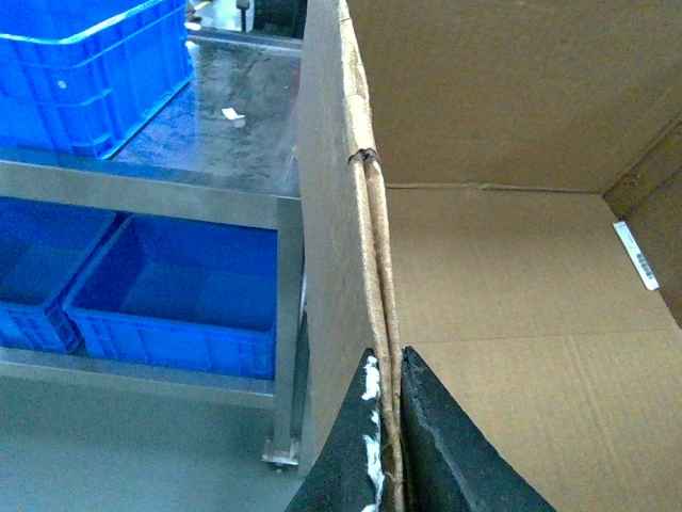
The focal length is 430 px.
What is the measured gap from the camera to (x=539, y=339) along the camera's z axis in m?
0.318

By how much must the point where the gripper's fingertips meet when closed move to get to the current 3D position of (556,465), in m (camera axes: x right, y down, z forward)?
(0.119, 0.103, 0.168)

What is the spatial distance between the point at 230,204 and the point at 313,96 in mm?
437

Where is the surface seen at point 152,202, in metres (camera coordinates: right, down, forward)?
(-0.283, -0.089, 0.613)

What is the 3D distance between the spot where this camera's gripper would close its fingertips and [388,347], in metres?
0.013

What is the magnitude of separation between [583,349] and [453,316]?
0.328ft

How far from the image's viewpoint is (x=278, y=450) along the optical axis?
110.8 centimetres

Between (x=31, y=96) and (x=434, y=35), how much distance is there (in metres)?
0.565

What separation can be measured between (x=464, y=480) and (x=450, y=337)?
0.820ft

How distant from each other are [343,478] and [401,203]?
1.042ft

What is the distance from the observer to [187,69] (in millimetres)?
865

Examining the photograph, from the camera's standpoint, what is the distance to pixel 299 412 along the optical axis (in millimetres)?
1002

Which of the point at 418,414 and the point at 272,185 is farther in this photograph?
the point at 272,185

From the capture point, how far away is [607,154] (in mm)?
367

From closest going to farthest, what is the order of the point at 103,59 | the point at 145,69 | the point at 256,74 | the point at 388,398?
the point at 388,398 < the point at 103,59 < the point at 145,69 < the point at 256,74

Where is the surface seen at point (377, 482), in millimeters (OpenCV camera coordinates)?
(4, 32, 64)

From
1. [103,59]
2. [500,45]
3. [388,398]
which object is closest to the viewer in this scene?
[388,398]

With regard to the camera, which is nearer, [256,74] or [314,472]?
[314,472]

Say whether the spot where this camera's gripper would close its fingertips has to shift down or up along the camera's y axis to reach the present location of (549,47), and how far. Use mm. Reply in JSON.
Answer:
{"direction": "up", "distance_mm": 158}

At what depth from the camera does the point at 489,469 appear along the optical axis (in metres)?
0.065

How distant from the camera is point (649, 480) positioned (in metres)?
0.275

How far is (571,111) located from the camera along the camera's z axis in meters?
0.321

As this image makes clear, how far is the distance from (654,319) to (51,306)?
0.972 metres

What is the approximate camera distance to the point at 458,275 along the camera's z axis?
33.8cm

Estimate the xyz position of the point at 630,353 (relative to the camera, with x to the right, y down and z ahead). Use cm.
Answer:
(20.8, 6.7, 32.2)

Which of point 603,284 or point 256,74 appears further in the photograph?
point 256,74

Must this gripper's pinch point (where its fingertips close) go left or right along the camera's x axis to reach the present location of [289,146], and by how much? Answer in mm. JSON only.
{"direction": "left", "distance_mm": 110}
